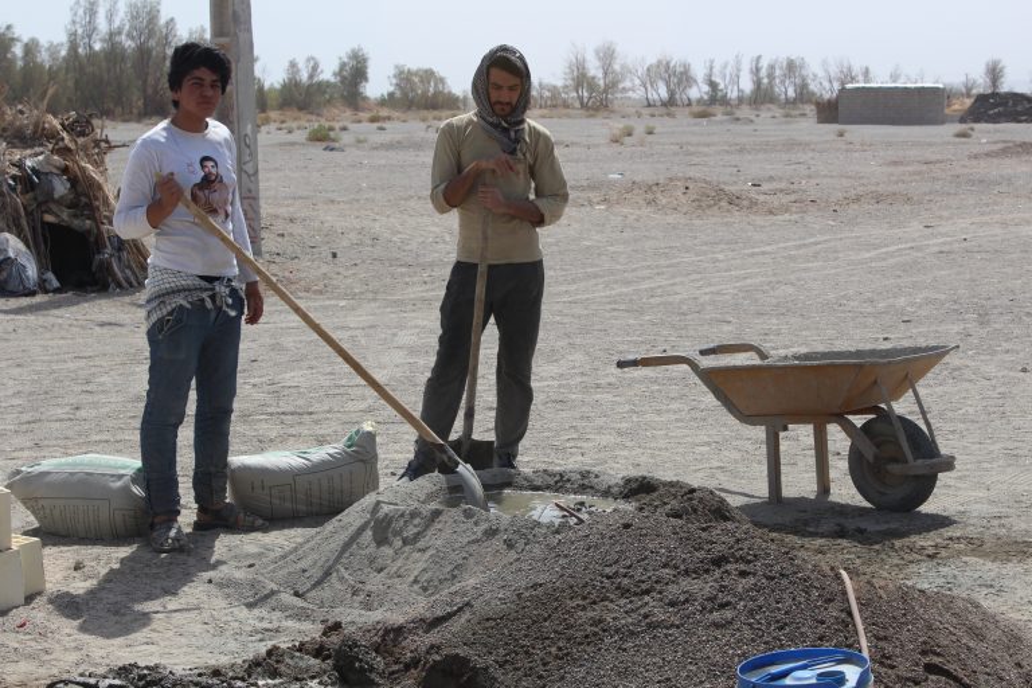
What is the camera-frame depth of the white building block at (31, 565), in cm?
552.7
